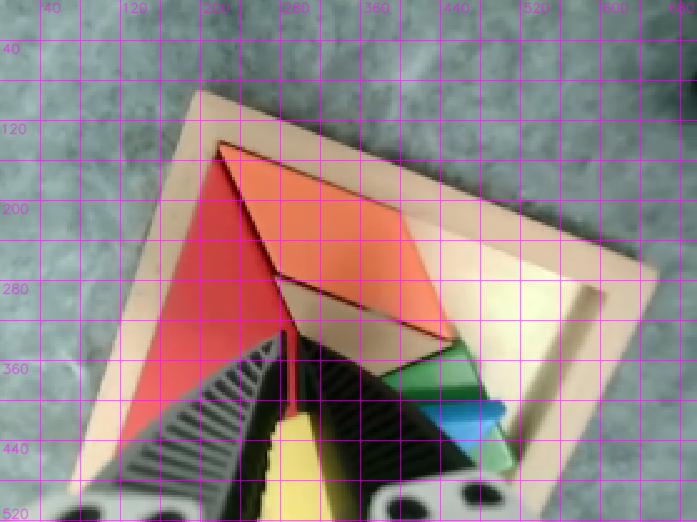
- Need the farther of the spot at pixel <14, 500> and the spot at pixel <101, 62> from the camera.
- the spot at pixel <14, 500>
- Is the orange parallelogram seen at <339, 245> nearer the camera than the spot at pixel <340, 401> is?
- no
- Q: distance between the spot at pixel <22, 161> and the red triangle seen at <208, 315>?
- about 6.5 centimetres
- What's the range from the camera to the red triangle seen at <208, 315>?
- about 12.7 centimetres
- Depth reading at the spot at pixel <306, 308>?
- about 12.4 centimetres
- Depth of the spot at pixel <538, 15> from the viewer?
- about 11.2 centimetres
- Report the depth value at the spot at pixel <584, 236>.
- about 12.2 centimetres
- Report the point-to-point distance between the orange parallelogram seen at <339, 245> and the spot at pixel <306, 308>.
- about 1.8 centimetres
